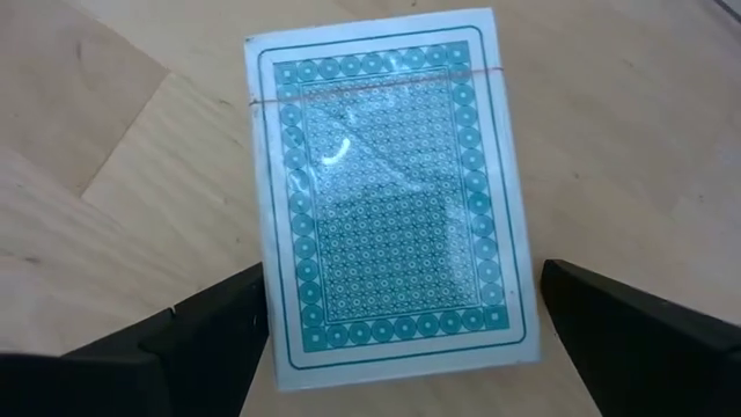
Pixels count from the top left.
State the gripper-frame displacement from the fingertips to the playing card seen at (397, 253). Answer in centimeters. Left by 0.4 cm, up by 1.2 cm and back by 1.0 cm.
